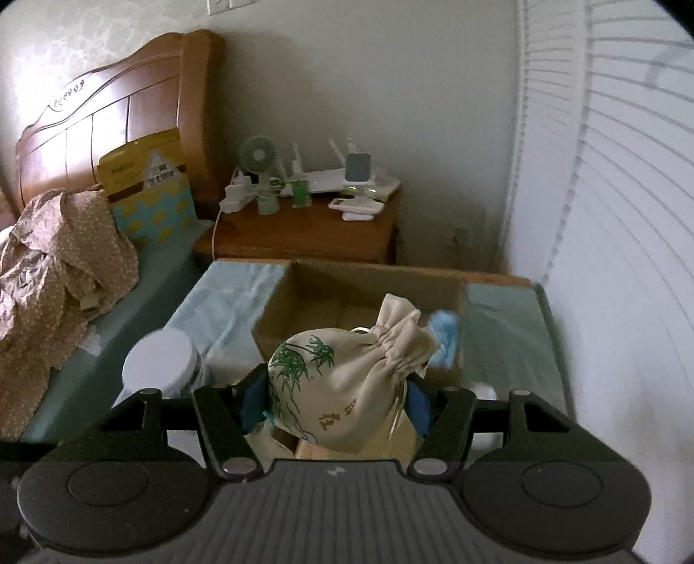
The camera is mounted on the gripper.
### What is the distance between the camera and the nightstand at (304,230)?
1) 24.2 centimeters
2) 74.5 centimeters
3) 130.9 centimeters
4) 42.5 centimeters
2

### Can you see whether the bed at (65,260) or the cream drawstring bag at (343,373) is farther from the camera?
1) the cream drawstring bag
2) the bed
2

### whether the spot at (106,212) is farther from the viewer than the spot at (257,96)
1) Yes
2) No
2

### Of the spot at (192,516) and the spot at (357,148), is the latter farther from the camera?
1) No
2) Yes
2

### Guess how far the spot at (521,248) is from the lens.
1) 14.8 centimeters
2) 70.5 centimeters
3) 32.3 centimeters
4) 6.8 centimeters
2

